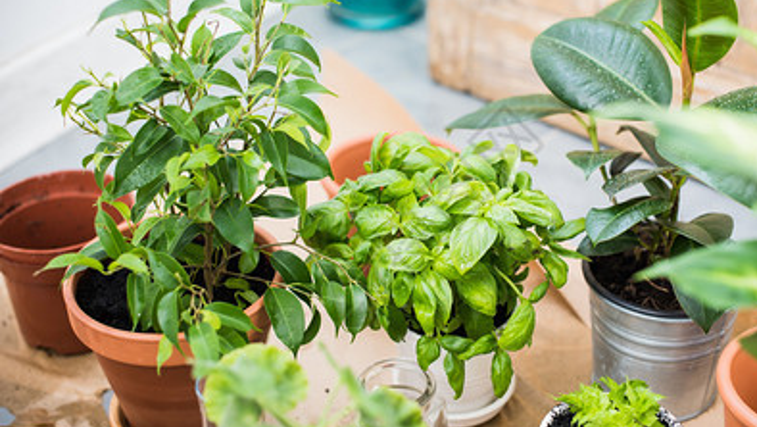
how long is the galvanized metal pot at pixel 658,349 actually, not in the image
12.1 centimeters
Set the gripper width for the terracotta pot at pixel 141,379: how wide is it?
18.3 centimeters
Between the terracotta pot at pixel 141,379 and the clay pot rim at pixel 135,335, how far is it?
5.2 centimeters
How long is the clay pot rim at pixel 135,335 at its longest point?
16.5 centimeters
